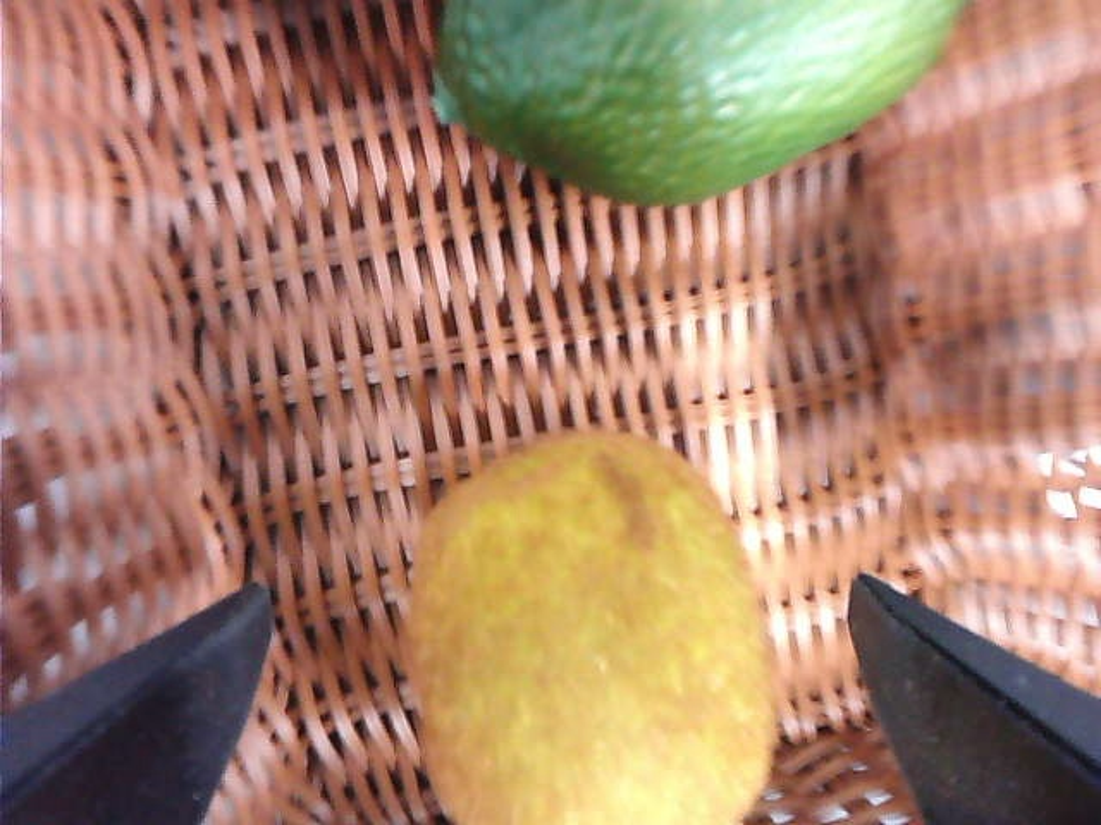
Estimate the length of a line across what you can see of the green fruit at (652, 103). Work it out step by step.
Actual span ≈ 6.6 cm
Edge pixels: (434, 103), (890, 103)
Span in pixels = 890 − 434 = 456 px
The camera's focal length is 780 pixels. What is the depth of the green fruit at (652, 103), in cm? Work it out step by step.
Distance from the camera = focal length × actual span ÷ span in pixels = 780 × 6.6 ÷ 456 = 11.3 cm
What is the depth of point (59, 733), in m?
0.081
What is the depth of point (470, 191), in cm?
14.9
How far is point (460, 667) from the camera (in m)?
0.110
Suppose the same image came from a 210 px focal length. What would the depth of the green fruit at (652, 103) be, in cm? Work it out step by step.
Distance from the camera = focal length × actual span ÷ span in pixels = 210 × 6.6 ÷ 456 = 3.0 cm
